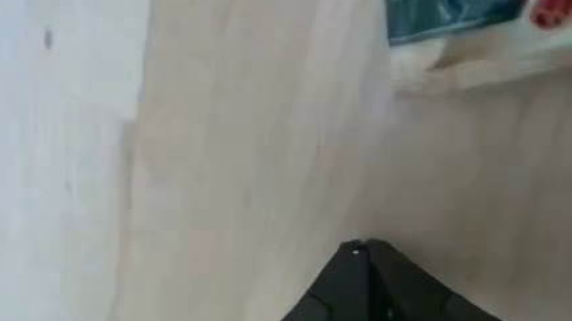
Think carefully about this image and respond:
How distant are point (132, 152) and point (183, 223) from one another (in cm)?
2.7

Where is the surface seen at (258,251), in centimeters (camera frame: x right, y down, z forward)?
(-0.8, 2.7, 12.8)

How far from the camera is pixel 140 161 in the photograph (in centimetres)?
14.0

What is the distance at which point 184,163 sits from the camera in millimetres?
132

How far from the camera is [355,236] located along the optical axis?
0.11 metres

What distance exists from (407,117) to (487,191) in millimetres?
25

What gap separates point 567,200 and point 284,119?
0.07 m

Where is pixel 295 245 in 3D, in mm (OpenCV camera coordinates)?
(3, 24, 122)

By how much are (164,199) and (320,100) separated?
6.2 cm

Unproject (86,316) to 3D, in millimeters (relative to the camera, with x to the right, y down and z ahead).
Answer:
(-76, 60, 169)

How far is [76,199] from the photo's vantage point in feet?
0.51

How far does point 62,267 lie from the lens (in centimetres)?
16.8

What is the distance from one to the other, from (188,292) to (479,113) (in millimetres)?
105

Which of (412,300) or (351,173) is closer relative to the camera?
(412,300)

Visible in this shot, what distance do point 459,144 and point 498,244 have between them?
26 mm

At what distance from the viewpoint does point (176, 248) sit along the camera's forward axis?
5.56 inches

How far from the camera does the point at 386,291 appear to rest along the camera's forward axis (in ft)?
0.25

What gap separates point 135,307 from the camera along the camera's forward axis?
0.16m

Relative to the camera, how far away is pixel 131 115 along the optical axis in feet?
0.45

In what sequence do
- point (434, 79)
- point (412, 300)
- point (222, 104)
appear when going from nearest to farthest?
point (412, 300), point (434, 79), point (222, 104)

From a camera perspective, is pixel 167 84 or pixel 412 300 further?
pixel 167 84

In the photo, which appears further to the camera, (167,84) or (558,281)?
(167,84)

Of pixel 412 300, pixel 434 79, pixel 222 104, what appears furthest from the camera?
pixel 222 104
